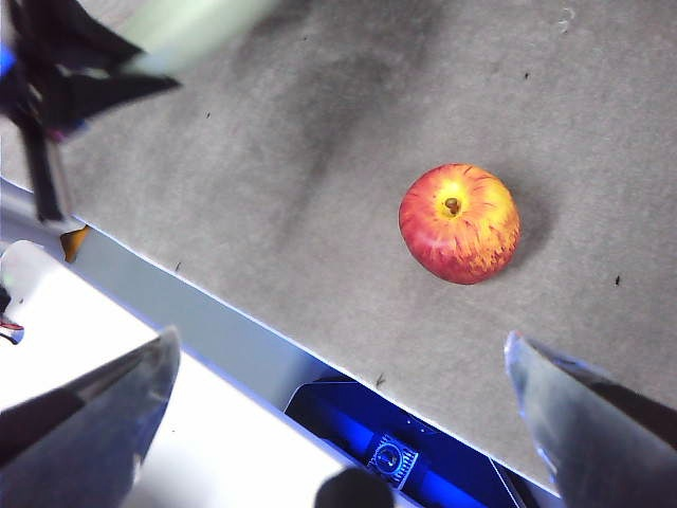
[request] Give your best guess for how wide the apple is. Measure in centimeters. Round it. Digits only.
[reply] 7
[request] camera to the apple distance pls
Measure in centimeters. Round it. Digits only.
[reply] 27
